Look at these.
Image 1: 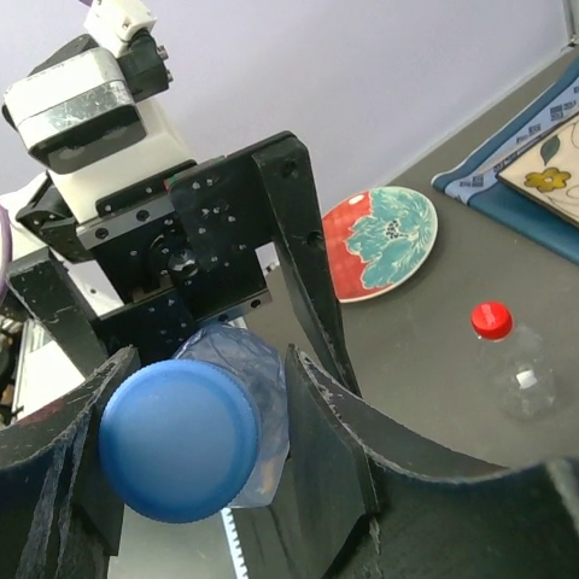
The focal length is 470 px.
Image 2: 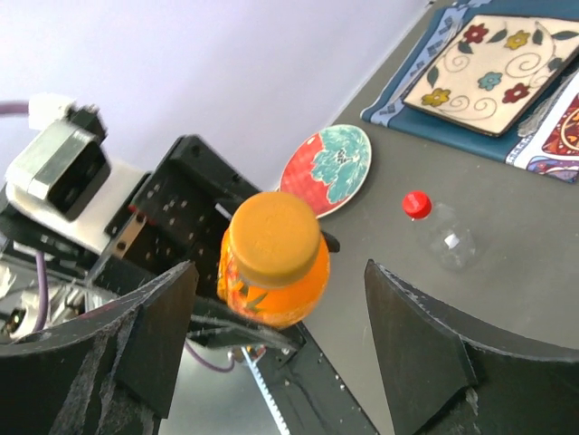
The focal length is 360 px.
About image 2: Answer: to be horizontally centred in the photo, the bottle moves left.
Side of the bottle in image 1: right.
